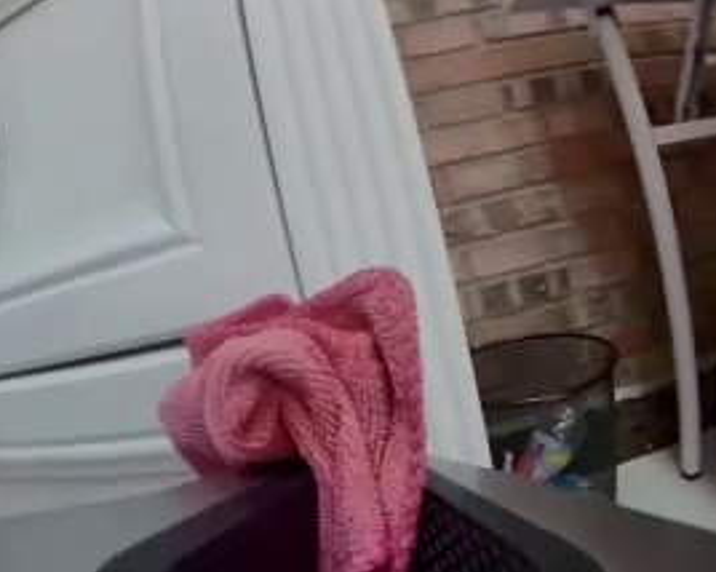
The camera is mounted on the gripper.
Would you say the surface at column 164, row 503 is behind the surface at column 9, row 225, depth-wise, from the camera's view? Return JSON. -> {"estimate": false}
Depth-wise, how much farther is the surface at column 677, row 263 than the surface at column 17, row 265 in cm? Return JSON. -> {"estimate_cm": 29.2}
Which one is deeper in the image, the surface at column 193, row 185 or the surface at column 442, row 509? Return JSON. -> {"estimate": "surface at column 193, row 185"}
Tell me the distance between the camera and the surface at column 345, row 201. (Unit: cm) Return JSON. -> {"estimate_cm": 13.4}
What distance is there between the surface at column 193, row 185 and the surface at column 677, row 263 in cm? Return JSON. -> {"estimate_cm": 57.8}
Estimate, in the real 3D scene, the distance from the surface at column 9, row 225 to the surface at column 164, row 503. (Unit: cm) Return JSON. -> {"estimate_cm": 16.8}
